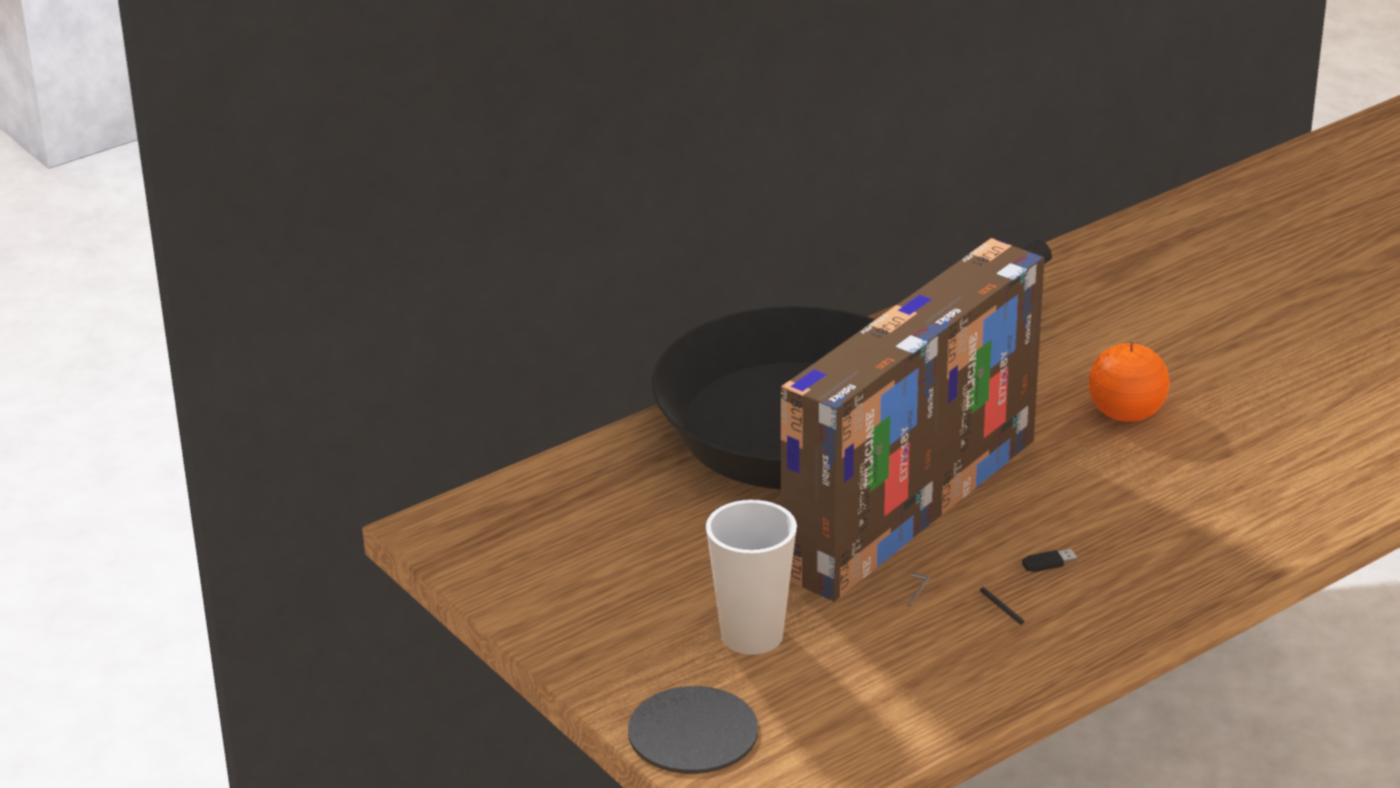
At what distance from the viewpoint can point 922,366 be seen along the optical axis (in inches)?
83.52

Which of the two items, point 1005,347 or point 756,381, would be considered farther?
point 756,381

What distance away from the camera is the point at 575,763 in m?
2.965

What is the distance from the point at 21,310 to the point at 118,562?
0.718 metres

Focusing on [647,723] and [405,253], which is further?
[405,253]

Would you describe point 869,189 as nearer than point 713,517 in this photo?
No

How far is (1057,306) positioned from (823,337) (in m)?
0.232

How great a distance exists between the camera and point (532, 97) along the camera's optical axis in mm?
2529

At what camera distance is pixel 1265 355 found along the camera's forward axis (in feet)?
7.955

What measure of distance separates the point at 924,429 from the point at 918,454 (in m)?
0.021

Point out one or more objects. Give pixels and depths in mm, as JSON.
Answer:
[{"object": "plug", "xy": [1048, 560], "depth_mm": 2165}, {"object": "cup", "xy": [751, 572], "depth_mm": 2033}]

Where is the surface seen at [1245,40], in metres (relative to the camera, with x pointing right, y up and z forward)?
(0.613, 0.397, 3.124)

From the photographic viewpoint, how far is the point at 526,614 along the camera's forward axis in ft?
6.989

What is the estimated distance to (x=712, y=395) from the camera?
2.377 meters

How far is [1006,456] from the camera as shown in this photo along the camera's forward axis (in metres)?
2.286

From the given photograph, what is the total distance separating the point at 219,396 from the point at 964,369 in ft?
2.274

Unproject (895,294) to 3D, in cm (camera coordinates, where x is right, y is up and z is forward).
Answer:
(20.7, 10.6, 295.0)

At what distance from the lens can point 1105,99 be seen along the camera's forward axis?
3020mm
